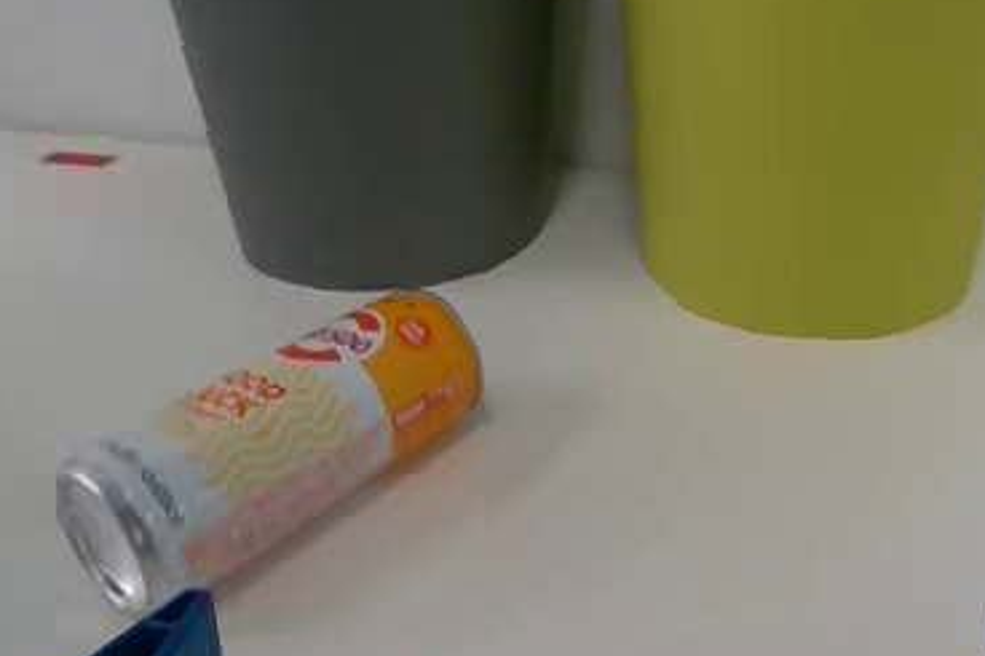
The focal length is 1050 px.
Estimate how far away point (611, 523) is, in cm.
34.8
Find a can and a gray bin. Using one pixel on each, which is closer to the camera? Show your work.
Can: pixel (210, 483), depth ≈ 29.5 cm
Gray bin: pixel (365, 1), depth ≈ 42.5 cm
Compare the depths: 29.5 < 42.5
Answer: can
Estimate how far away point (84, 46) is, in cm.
66.1
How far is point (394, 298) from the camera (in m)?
0.377
